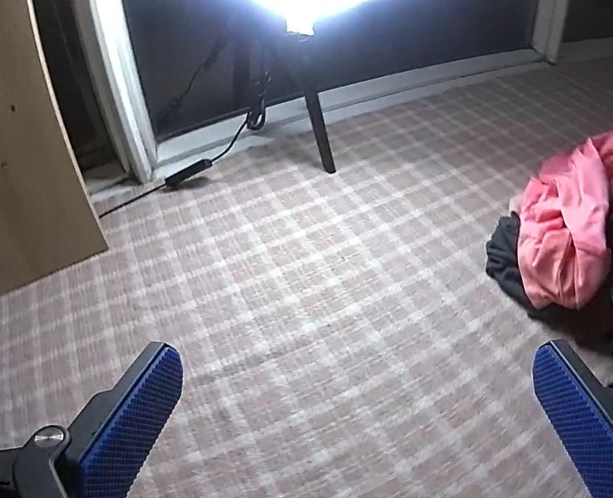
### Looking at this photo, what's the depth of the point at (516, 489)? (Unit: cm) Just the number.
27.1

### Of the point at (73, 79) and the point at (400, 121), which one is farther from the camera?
point at (400, 121)

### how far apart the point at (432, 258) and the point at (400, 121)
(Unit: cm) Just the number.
28.6

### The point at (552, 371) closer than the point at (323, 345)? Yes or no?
yes

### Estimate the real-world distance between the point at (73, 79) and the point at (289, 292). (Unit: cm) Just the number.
40.4

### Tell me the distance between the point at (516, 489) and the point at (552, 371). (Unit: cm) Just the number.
25.8

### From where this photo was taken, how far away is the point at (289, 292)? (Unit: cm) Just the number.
43.2

